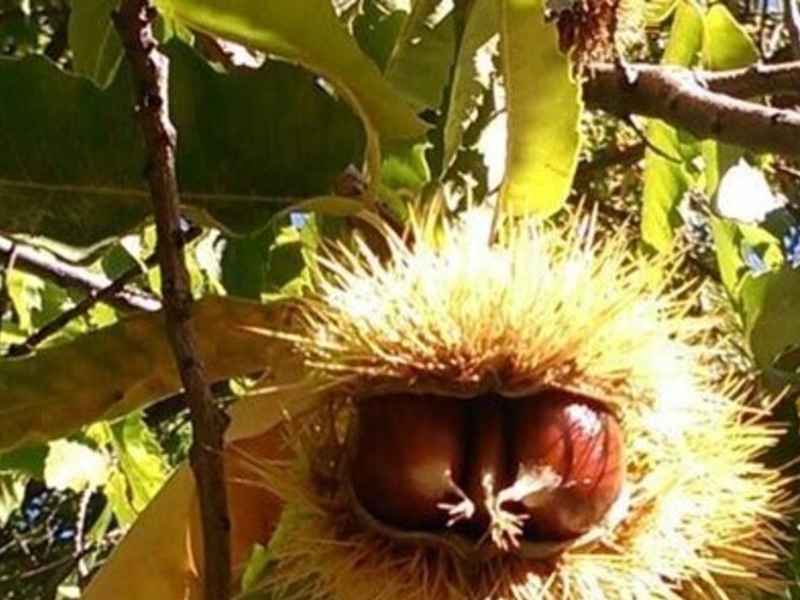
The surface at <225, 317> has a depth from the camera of 47.9 cm.
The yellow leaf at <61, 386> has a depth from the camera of 47.6 cm.
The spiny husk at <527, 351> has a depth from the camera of 45.5 cm.
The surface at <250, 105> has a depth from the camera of 48.5 cm.
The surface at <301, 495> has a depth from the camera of 45.5 cm.
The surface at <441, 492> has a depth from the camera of 44.9 cm.
